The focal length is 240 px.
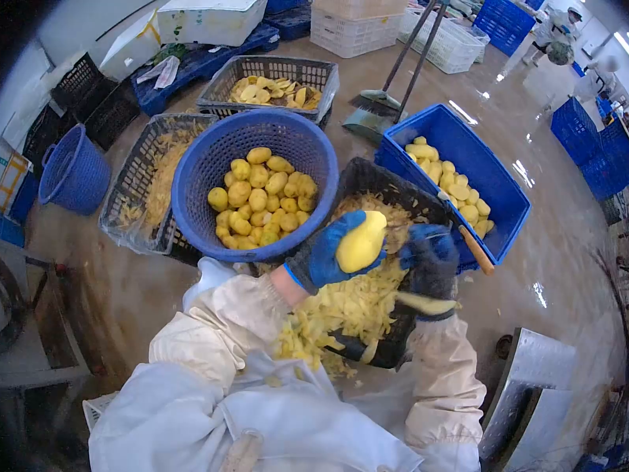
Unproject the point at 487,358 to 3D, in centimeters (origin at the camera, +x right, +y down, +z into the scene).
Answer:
(88.2, 61.9, 88.1)

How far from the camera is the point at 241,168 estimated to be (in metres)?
0.74

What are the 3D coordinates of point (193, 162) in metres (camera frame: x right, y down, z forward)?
(-0.359, -0.218, 0.625)

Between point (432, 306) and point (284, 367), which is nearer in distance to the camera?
point (432, 306)

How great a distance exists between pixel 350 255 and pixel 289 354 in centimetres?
30.7

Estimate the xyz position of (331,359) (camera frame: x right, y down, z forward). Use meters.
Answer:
(0.057, 0.440, 0.787)

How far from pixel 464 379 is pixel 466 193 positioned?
89.9cm

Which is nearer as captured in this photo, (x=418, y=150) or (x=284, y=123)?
(x=284, y=123)

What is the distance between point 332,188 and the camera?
592 millimetres

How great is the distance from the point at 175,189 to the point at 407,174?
724 millimetres

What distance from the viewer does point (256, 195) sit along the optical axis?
78.5 cm

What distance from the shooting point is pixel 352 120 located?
3.551ft

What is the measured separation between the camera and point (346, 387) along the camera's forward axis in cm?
77.8

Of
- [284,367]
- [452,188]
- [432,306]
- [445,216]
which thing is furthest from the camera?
[452,188]

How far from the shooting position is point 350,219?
355 mm

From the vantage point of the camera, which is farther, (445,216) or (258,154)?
(258,154)

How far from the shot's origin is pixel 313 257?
344 millimetres

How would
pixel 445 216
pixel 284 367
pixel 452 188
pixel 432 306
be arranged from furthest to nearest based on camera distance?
pixel 452 188 → pixel 445 216 → pixel 284 367 → pixel 432 306

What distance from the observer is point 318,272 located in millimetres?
343

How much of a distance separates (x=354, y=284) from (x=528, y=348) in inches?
32.13

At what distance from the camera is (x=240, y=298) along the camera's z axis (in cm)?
30.7

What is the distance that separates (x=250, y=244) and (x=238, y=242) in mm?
40

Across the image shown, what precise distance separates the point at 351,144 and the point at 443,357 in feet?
3.21
